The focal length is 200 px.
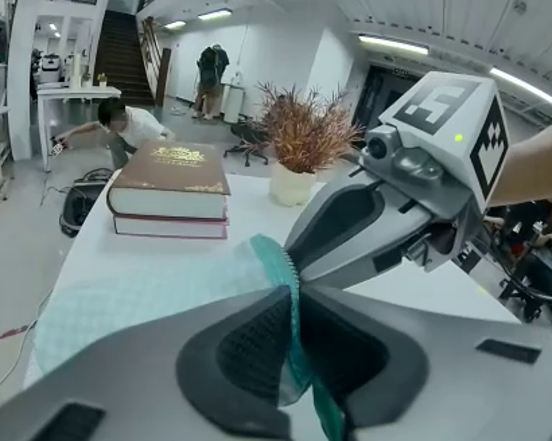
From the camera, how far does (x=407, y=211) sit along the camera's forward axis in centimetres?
11.7

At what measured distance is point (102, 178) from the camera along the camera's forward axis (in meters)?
1.37

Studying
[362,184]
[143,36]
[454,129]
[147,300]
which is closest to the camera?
[454,129]

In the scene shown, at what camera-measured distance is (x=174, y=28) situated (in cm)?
367.8

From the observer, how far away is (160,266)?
23.4cm

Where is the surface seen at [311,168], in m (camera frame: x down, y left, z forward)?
(-0.103, -0.071, 0.390)

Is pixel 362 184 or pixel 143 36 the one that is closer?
pixel 362 184

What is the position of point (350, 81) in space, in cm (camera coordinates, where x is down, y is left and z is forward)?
(-294.2, -157.6, 351.7)

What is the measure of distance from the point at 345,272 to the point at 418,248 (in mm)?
69

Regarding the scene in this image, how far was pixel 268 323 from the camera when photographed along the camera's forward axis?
8.9 cm

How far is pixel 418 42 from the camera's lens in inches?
78.69

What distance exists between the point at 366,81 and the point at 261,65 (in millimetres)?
2708

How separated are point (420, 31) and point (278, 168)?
3909 mm

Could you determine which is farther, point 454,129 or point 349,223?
point 349,223

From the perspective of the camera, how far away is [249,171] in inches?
98.87

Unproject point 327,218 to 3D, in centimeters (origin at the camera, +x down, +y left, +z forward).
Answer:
(-0.1, -4.3, 16.5)

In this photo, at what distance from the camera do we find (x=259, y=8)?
8.490 ft

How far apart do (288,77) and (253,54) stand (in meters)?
0.97

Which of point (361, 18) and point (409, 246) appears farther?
point (361, 18)

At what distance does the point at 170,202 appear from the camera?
0.25 m

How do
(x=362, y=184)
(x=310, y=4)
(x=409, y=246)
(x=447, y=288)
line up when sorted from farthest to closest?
(x=310, y=4) → (x=447, y=288) → (x=362, y=184) → (x=409, y=246)

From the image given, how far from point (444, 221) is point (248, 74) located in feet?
13.78

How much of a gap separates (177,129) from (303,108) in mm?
3458
